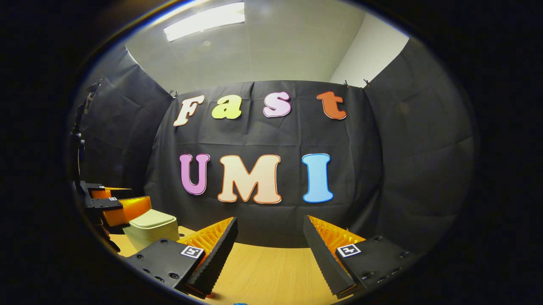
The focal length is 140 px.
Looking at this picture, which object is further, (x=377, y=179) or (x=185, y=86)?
(x=185, y=86)

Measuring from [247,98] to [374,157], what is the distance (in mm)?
1065

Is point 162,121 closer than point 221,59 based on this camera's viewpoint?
Yes

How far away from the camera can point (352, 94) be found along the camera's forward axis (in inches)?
35.85

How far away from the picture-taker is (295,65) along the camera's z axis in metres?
2.02

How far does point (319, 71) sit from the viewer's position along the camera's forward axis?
2.11 m

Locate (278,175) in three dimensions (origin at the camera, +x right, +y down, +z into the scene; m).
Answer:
(0.041, 0.123, 0.767)

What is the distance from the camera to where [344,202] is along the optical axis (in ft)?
2.17

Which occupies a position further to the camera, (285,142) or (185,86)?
(185,86)

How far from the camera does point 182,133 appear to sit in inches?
36.81

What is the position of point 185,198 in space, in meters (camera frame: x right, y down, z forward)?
(-0.630, 0.349, 0.796)

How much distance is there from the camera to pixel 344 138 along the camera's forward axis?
78.5cm

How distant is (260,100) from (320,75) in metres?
2.18

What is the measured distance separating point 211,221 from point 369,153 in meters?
1.16

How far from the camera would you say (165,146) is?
0.92m

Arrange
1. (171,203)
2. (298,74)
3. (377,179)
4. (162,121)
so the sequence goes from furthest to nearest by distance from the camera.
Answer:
1. (298,74)
2. (162,121)
3. (171,203)
4. (377,179)

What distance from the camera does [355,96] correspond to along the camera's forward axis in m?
0.90

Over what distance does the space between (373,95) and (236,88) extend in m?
1.22

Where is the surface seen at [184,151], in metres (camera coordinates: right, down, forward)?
(-0.665, -0.041, 0.883)

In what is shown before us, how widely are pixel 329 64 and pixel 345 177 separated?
255.3 cm

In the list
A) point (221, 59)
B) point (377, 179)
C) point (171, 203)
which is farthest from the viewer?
point (221, 59)

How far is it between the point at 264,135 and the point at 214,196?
55.1cm

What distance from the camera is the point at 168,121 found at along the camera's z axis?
0.99 meters
